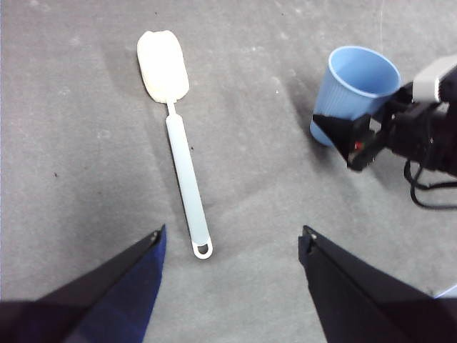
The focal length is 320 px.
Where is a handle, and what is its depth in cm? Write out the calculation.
Location: (202, 246)
Edges: (173, 113), (205, 259)
Size in the image = sqrt((205 - 173)**2 + (259 - 113)**2) = 149 px
Real size ~ 16.8 cm
Depth = focal length * real size / size in the image = 320 * 16.8 / 149 = 36.1 cm
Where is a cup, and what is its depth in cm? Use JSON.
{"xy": [360, 78], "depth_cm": 41.5}
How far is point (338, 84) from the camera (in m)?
0.362
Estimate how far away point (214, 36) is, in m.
0.503
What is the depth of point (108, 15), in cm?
46.2
